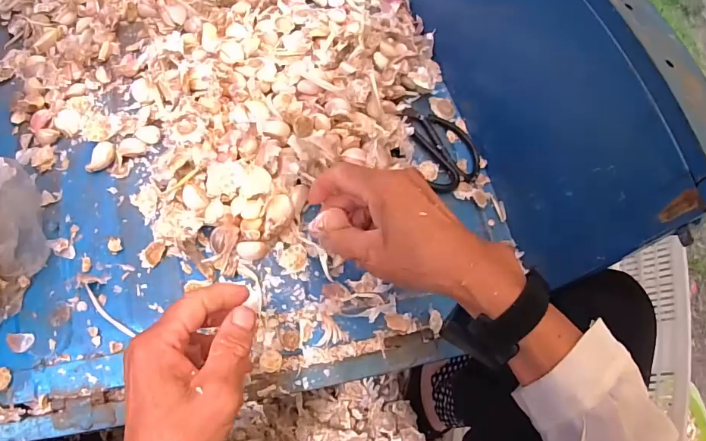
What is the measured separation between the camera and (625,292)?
39.0cm

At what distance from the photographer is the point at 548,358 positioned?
0.271 m

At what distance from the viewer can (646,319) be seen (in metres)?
0.373

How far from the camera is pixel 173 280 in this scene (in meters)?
0.355

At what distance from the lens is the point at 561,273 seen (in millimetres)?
414

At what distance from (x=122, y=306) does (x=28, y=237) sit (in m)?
0.099

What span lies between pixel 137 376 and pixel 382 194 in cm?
18.9

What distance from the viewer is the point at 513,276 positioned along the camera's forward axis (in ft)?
0.959

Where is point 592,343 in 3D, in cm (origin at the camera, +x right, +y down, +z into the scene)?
(16.0, 7.0, 27.0)

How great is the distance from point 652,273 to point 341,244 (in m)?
0.773

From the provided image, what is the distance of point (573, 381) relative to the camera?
262 mm

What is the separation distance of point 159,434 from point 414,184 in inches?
8.68

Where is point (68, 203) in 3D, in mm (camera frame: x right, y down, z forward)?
(-248, -25, 359)

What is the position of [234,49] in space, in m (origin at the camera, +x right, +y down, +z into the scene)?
(-0.114, -0.182, 0.453)

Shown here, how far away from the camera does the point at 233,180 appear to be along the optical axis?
15.12 inches

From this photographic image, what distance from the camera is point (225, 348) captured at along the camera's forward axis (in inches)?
9.68

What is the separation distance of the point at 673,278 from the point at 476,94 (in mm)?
594
